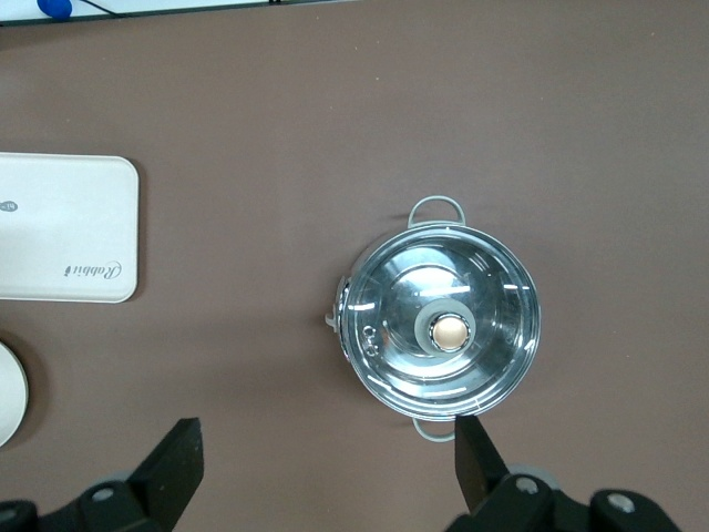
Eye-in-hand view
1. What's the pot's width?
25.2 centimetres.
